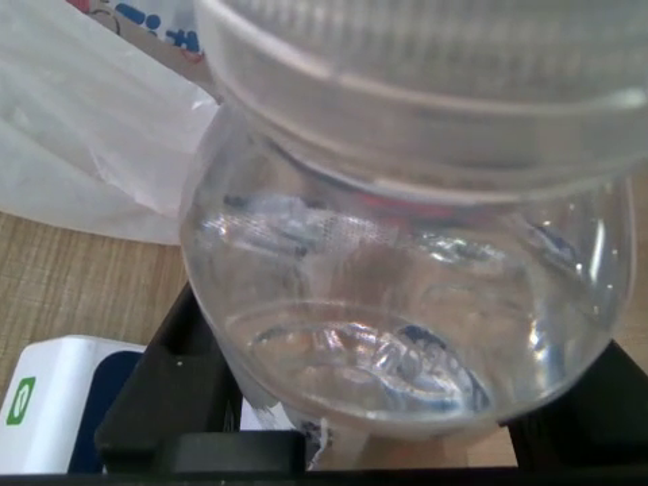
(1) Does the scanner at pixel (x=60, y=407) appear closer to the camera than the bag at pixel (x=39, y=122) in this picture?
Solution: yes
(2) Compare the spot at pixel (x=46, y=429) with the spot at pixel (x=95, y=197): which one is closer to the camera?
Solution: the spot at pixel (x=46, y=429)
(3) which is deeper the spot at pixel (x=62, y=247) or the spot at pixel (x=64, y=342)
Solution: the spot at pixel (x=62, y=247)
(4) Is the spot at pixel (x=122, y=101) more in the foreground than the spot at pixel (x=146, y=43)?
Solution: yes
(5) What depth does the camera see the spot at pixel (x=11, y=123) at (centimeters)?
Solution: about 19.4 centimeters
